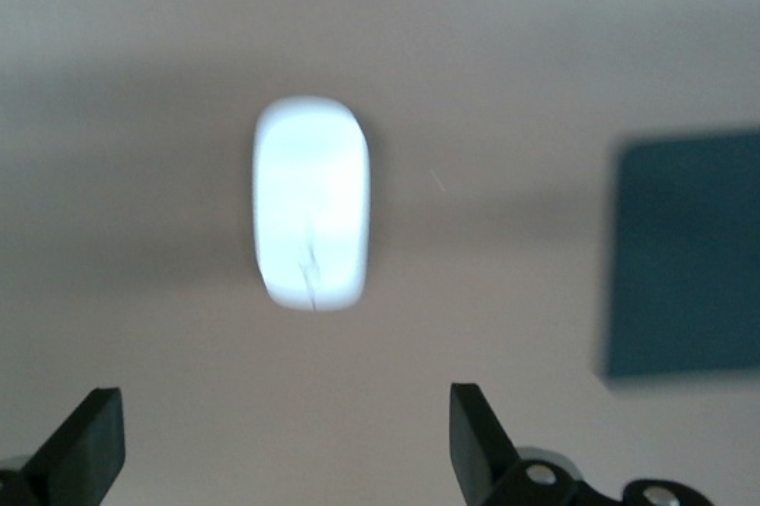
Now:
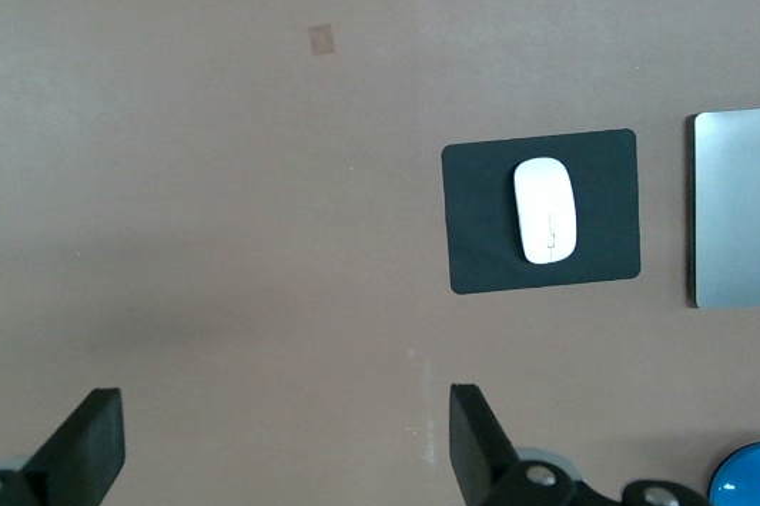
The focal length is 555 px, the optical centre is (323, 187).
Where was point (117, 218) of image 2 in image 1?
[5, 264]
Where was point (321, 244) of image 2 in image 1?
[374, 308]
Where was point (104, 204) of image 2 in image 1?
out of view
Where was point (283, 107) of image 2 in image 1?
[304, 59]
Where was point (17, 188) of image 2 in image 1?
out of view
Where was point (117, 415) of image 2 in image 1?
on the gripper
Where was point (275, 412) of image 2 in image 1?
out of view
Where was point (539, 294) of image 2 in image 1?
[749, 386]
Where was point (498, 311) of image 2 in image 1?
[671, 410]
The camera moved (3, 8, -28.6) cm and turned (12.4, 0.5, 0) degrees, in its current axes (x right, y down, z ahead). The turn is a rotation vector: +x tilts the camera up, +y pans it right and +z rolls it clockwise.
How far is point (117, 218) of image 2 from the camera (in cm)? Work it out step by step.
Match in image 1: (5, 264)
Lens distortion: small
Corrected for the turn = (5, 264) rotated by (-12.4, -0.5, 0) degrees = (-20, 393)
Parallax in y = 393 − 218 = 175 px
Pixels from centre = 393 − 187 = 206 px
Depth = (focal length × move down − pixels from centre × move ahead) / parallax = (555 × 8 − 206 × (-28.6)) / 175 = (4440 − (-5891.6)) / 175 = 10331.6 / 175 = 59.0 cm
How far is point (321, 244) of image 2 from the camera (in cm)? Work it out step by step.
Match in image 1: (374, 308)
Lens distortion: small
Corrected for the turn = (374, 308) rotated by (-12.4, -0.5, 0) degrees = (373, 442)
Parallax in y = 442 − 244 = 198 px
Pixels from centre = 442 − 187 = 255 px
Depth = (focal length × move down − pixels from centre × move ahead) / parallax = (555 × 8 − 255 × (-28.6)) / 198 = (4440 − (-7293)) / 198 = 11733 / 198 = 59.3 cm
